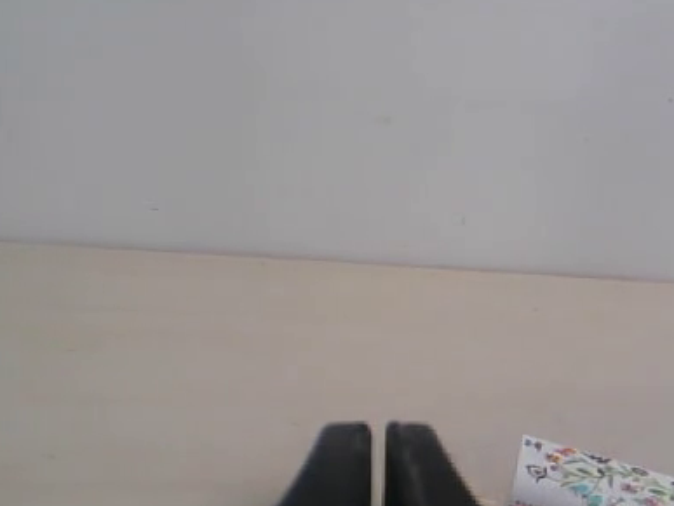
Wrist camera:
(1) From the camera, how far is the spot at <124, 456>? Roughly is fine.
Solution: Looks like 46 centimeters.
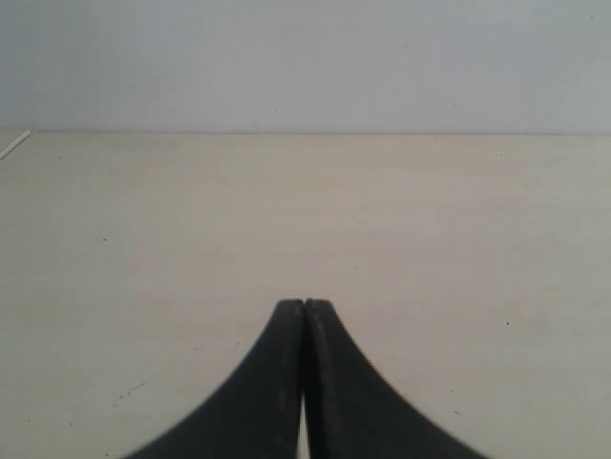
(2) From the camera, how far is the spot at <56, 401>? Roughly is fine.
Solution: Looks like 31 centimeters.
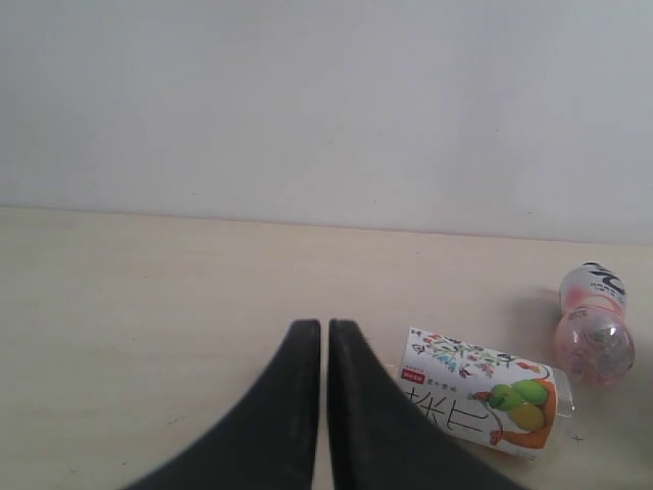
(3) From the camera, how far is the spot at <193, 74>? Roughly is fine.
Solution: Looks like 59 centimeters.
